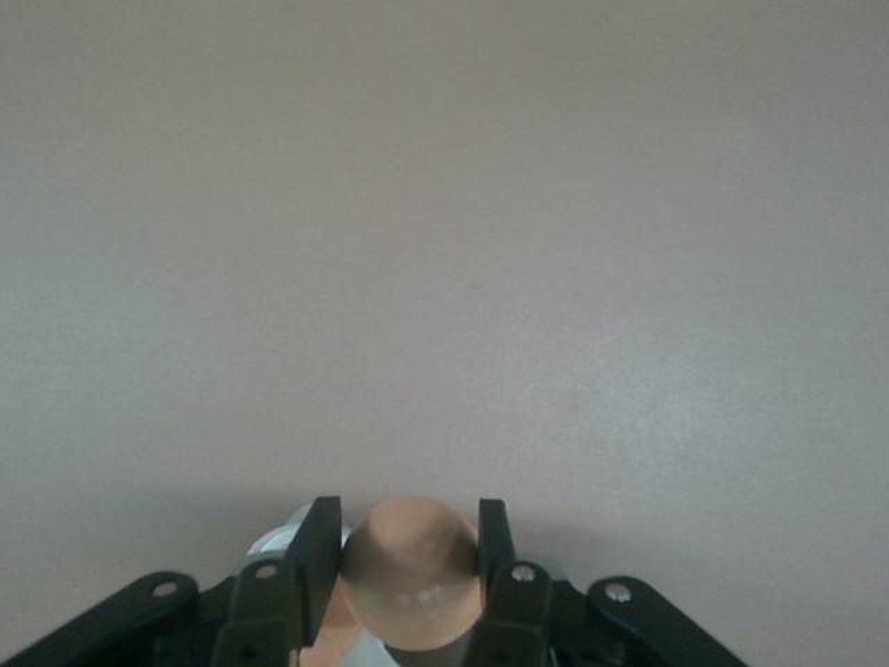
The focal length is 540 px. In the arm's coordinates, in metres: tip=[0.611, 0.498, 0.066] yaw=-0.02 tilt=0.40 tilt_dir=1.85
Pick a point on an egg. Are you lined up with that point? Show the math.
Egg: pixel (410, 571)
Going straight down, the gripper lands at: (412, 531)
Error right in the image ≈ 0.003 m
Error up in the image ≈ -0.009 m
Image right, in the arm's axes = (cos(yaw), sin(yaw)) = (cos(-0.02), sin(-0.02)) = (1.000, -0.020)
Image up, in the arm's axes = (-sin(yaw), cos(yaw)) = (0.020, 1.000)
Move = error right · image right + error up · image up = 0.003 · (1.000, -0.020) + (-0.009) · (0.020, 1.000) = (0.003, -0.009) m
New position = tip + move = (0.611, 0.498) + (0.003, -0.009) = (0.614, 0.489) m
Distance to move = √(0.003² + (-0.009)²) = 0.009 m
Lined up (within 0.02 m)? 0.009 < 0.02, so yes
